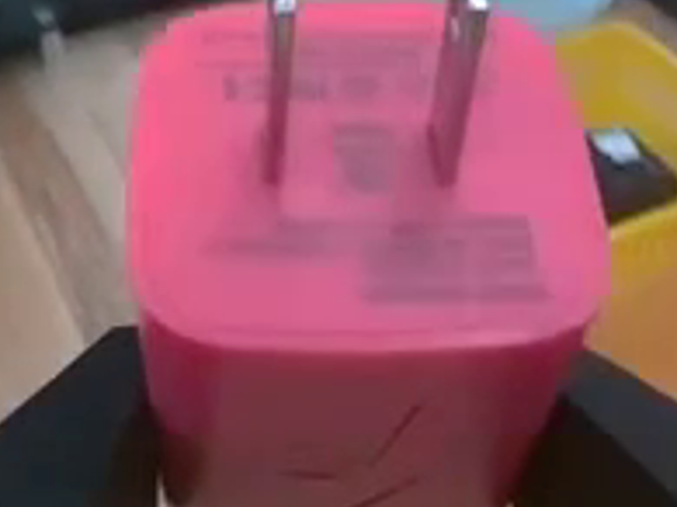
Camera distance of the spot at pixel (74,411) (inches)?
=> Roughly 3.3 in from the viewpoint.
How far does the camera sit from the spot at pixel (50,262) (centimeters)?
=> The spot at pixel (50,262) sits about 46.4 cm away.
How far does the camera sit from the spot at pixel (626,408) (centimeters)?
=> Approximately 9.0 cm.
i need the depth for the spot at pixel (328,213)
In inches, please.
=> 3.2 in or so.
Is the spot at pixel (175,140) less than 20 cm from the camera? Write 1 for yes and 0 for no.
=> 1
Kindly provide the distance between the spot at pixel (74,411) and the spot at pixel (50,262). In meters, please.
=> About 0.393 m apart.
